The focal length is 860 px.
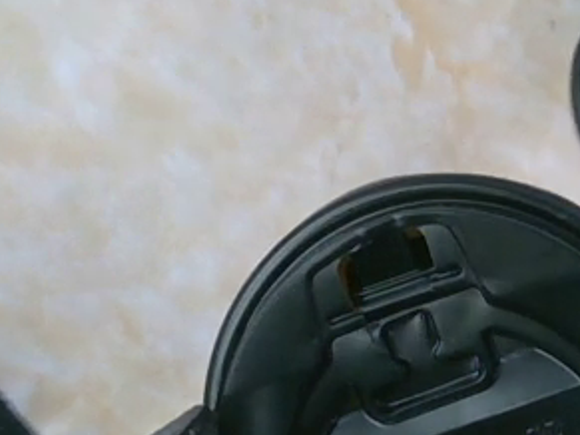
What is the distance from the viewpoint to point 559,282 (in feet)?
0.457

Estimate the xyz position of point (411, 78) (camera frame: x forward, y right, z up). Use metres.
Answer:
(0.412, 0.059, 0.065)

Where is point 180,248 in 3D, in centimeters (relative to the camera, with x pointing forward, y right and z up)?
(43.0, -4.9, -1.6)

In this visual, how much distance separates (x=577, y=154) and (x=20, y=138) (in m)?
0.269

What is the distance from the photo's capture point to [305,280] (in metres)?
0.145

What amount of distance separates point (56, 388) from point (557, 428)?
33.8cm

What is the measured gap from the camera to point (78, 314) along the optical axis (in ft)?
1.439

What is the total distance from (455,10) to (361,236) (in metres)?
0.293

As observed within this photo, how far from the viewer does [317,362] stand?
14.5cm

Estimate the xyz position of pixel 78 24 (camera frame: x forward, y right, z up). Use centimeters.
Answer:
(46.3, -9.8, 9.2)

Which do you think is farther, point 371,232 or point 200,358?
point 200,358

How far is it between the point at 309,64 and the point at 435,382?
0.990 feet

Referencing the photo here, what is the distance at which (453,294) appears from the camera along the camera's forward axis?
0.463ft

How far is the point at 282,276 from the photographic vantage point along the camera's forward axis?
0.147 m

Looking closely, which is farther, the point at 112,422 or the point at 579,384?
the point at 112,422

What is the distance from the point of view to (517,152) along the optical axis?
1.284ft

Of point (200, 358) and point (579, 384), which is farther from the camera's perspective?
point (200, 358)

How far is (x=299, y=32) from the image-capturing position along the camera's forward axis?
0.430m

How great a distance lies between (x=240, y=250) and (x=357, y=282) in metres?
0.278

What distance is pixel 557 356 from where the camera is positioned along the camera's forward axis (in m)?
0.138

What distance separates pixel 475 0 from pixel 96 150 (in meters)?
0.195
